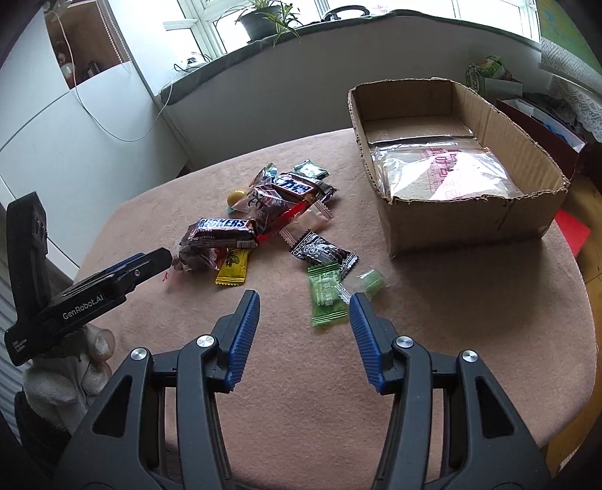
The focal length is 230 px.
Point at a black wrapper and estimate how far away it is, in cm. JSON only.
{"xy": [323, 250], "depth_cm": 18.6}
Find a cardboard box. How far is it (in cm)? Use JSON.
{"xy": [470, 222], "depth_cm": 12.0}
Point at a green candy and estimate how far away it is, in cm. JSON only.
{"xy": [325, 297], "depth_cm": 16.0}
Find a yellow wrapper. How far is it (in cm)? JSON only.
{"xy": [232, 267], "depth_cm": 20.6}
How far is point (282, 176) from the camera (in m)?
0.253
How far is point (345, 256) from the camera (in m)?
0.183
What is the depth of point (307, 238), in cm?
20.0
